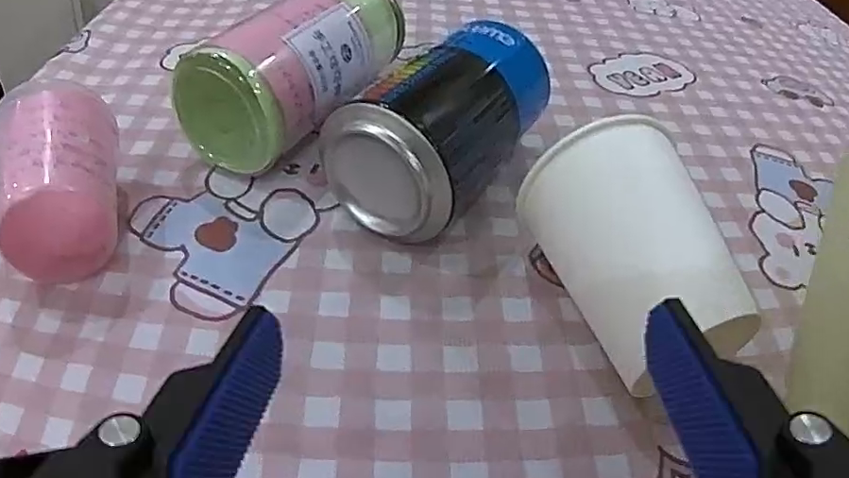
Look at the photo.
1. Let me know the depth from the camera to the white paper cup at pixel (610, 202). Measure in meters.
The white paper cup at pixel (610, 202) sits about 0.201 m away.
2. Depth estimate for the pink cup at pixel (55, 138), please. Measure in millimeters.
Roughly 198 mm from the viewpoint.
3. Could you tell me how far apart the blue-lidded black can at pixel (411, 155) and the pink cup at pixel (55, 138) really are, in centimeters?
Close to 15.0 cm.
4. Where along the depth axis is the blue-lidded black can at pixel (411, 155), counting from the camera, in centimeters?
About 21.7 cm from the camera.
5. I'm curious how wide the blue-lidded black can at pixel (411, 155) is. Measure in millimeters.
About 64 mm, judging by the image.
